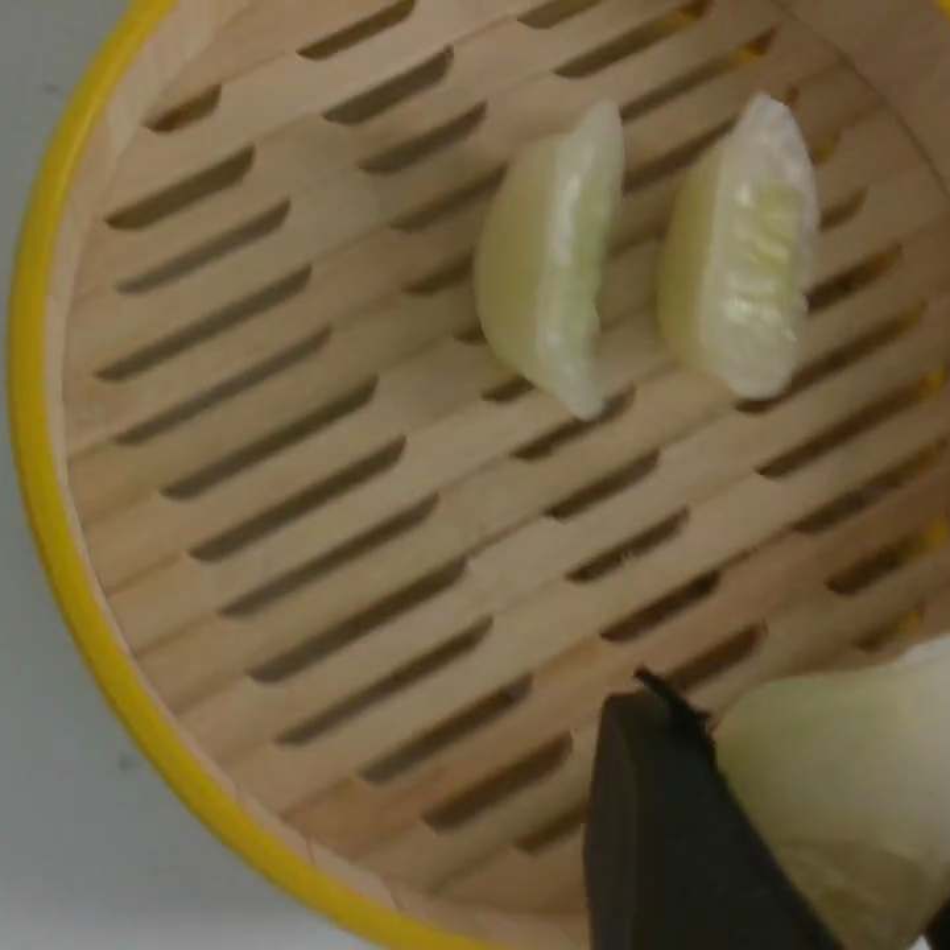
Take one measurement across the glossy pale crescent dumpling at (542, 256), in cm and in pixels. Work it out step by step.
Actual span: about 2.7 cm
Opposite edges: (478, 251), (605, 261)
Span in pixels = sqrt((605 - 478)^2 + (261 - 251)^2) = 127 px
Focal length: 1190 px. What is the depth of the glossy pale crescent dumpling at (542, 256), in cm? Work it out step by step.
Depth = focal length * actual span / span in pixels = 1190 * 2.7 / 127 = 25.3 cm
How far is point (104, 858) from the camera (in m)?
0.269
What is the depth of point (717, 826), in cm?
9.3
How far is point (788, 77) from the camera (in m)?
0.271
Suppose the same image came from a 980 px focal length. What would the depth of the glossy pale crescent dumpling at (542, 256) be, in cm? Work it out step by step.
Depth = focal length * actual span / span in pixels = 980 * 2.7 / 127 = 20.8 cm
